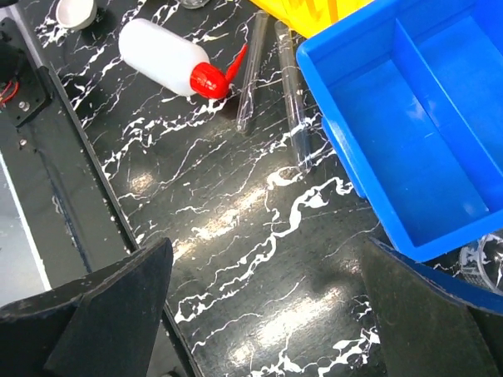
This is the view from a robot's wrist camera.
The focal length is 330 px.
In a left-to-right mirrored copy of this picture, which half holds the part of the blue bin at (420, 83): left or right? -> left
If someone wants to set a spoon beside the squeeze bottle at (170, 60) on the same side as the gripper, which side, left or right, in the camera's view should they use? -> right
